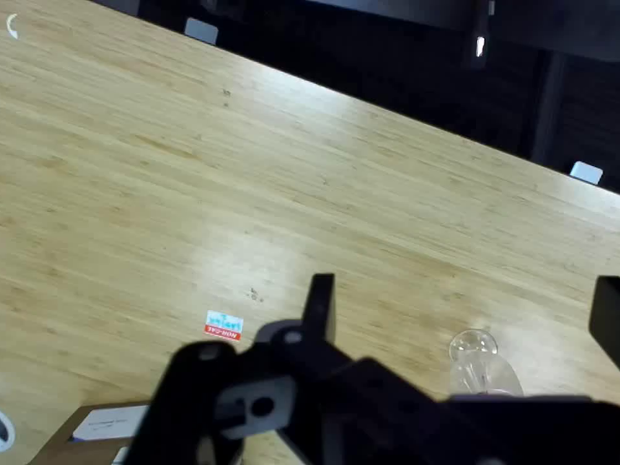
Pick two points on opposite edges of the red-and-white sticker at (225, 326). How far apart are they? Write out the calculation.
Physical size ≈ 5.1 cm
Edges: (205, 321), (241, 330)
Size in the image = √((241 − 205)² + (330 − 321)²) = 37 px
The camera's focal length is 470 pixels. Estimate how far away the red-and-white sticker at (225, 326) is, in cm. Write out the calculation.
Depth = focal length × physical size ÷ size in the image = 470 × 5.1 ÷ 37 = 64.8 cm
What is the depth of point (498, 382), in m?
0.55
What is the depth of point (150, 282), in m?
0.65
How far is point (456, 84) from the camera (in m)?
1.28
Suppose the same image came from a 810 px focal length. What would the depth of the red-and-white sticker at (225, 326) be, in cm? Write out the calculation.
Depth = focal length × physical size ÷ size in the image = 810 × 5.1 ÷ 37 = 111.6 cm
